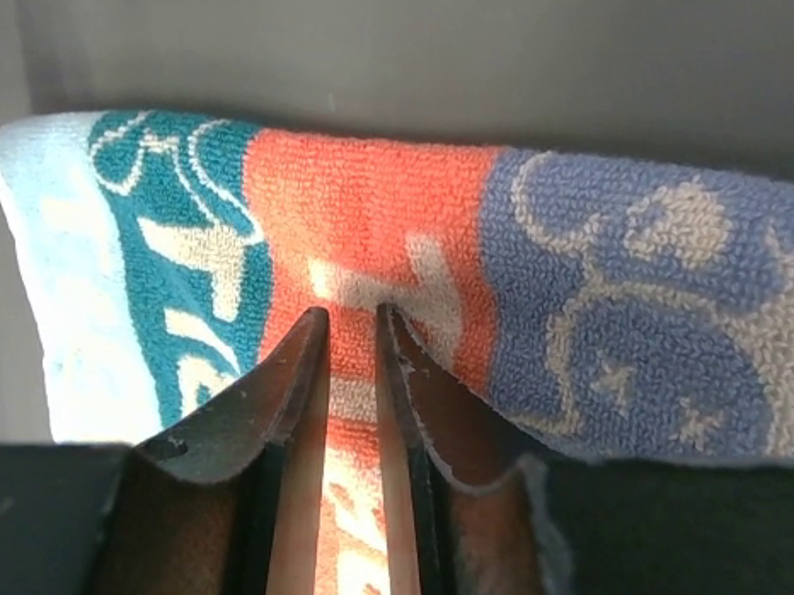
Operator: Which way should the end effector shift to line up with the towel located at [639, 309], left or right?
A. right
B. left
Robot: A
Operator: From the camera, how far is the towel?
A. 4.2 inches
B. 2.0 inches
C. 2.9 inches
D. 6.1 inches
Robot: A
